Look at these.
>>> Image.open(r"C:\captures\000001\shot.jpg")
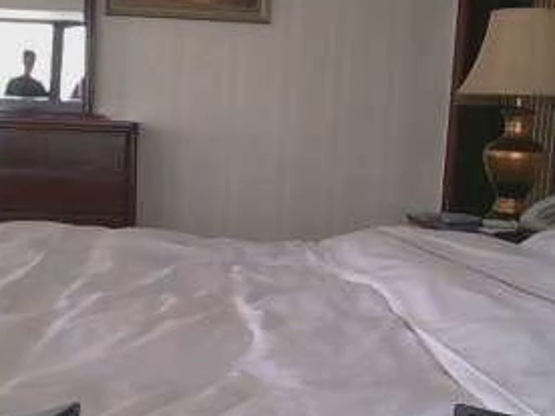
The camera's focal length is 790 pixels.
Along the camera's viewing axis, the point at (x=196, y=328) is 1.0 metres out.
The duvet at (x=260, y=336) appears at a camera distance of 1.0 metres.
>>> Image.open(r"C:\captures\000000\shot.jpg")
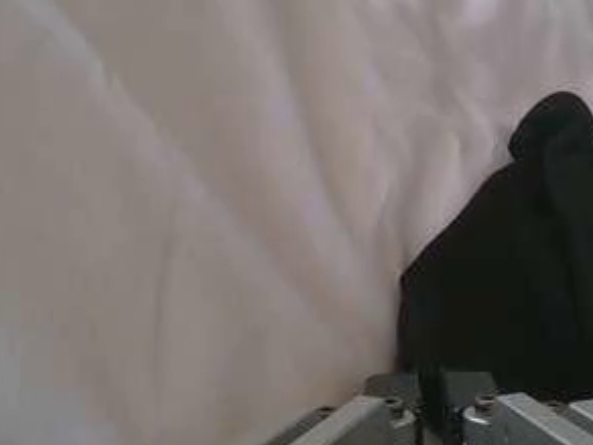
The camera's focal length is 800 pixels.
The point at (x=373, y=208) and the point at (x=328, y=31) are 0.1 metres apart.
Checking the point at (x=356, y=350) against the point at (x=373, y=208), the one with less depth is the point at (x=356, y=350).
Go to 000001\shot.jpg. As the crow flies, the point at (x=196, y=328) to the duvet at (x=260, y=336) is 0.1 metres.
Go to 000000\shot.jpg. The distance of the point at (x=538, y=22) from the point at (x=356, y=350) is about 0.4 metres.
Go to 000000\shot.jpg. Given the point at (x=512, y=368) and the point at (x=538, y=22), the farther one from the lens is the point at (x=538, y=22).
